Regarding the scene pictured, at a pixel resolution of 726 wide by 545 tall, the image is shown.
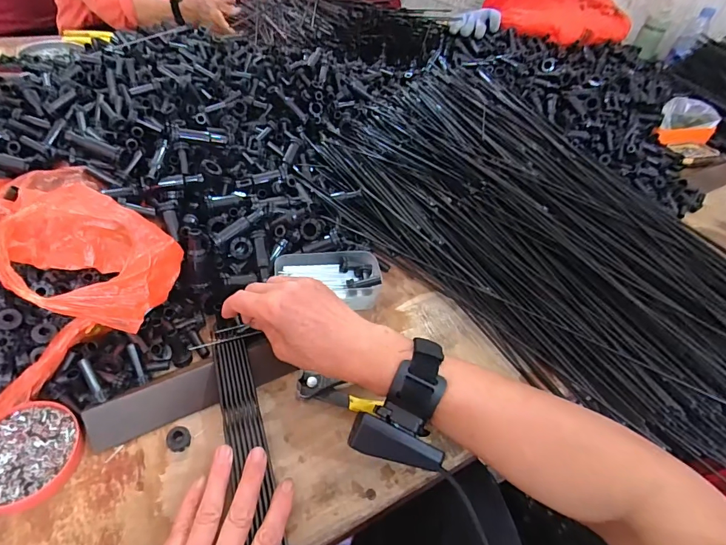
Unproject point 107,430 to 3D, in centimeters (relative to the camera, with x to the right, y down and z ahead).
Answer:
(-21.4, 13.2, 33.1)

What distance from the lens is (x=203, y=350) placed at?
402 millimetres

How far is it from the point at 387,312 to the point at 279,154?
0.899 ft

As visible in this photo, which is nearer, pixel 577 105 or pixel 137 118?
pixel 137 118

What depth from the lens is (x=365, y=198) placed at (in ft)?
1.861

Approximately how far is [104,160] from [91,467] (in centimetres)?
31.9

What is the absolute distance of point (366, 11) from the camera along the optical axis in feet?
2.895

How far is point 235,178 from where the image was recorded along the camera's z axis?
51.2 centimetres

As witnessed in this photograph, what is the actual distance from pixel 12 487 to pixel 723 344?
0.619 metres

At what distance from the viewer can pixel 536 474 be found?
28.5cm

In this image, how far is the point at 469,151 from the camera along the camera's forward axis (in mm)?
592

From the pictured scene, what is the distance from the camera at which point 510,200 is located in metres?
0.546

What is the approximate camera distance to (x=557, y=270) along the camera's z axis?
1.618 feet

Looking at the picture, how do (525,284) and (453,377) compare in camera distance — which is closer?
(453,377)

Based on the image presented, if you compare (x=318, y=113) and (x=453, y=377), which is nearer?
(x=453, y=377)

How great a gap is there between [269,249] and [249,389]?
0.559ft

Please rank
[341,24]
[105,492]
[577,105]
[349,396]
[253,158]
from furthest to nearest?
[341,24], [577,105], [253,158], [349,396], [105,492]

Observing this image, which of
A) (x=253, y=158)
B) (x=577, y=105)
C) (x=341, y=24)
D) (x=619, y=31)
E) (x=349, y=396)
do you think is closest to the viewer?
(x=349, y=396)

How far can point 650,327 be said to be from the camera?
436mm

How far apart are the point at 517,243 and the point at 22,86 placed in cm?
62.4

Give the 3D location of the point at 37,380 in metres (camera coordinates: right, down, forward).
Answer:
(-0.272, 0.090, 0.328)

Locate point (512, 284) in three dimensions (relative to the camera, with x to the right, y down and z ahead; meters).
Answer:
(0.172, 0.014, 0.501)

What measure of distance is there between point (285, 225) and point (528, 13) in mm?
969
